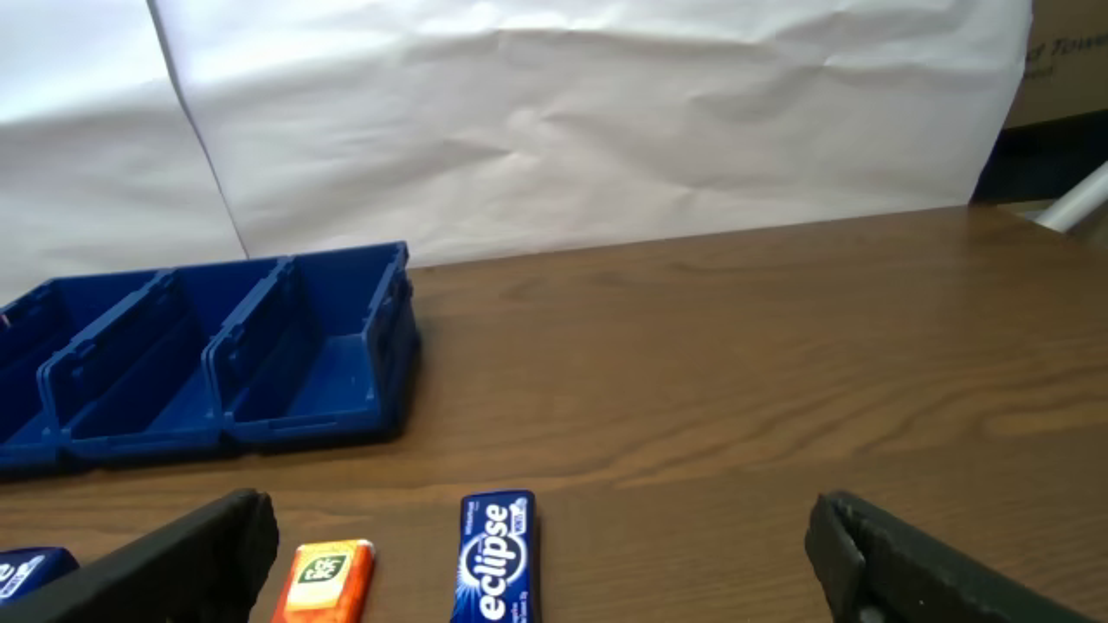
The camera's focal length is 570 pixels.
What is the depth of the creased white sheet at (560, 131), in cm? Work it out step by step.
Physical size ~ 80.0 cm
Edges: (201, 131), (996, 131)
Apparent size = 996 - 201 = 795 px
Distance from the camera = focal length * physical size / apparent size = 570 * 80.0 / 795 = 57.4 cm
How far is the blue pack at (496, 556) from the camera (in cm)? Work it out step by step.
Physical size ~ 3.7 cm
Edges: (459, 556), (537, 556)
Apparent size = 537 - 459 = 78 px
Distance from the camera = focal length * physical size / apparent size = 570 * 3.7 / 78 = 27.0 cm
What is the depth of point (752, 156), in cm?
58.7
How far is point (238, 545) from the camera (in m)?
0.086
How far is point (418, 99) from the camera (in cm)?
53.2
